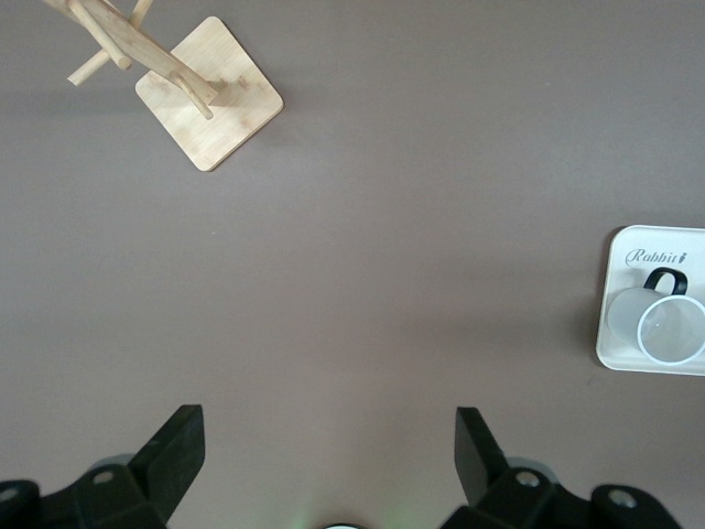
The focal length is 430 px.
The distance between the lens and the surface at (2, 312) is 68.4 centimetres.
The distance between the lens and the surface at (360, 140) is 62.5 centimetres.
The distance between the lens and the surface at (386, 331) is 66.3 centimetres.
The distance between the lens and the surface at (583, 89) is 60.1 centimetres.
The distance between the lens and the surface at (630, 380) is 66.0 centimetres.
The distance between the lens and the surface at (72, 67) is 62.8 centimetres.
